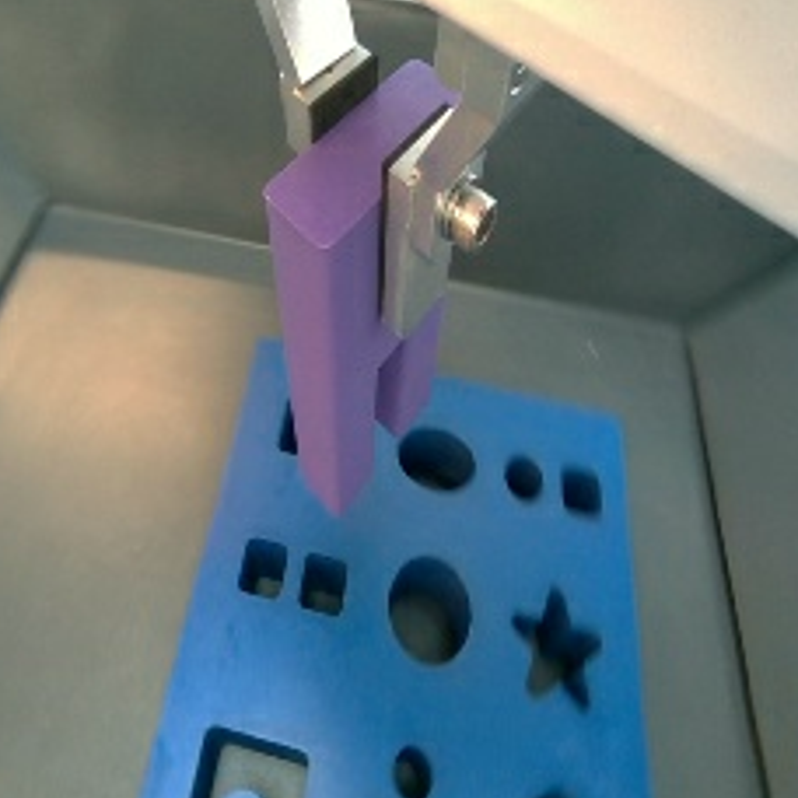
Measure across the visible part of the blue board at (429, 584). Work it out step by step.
Actual span: about 23.0 cm
Opposite edges: (197, 584), (631, 584)
Apparent span = 631 - 197 = 434 px
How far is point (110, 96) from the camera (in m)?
0.404
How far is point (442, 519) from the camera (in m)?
0.303
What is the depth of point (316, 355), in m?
0.144
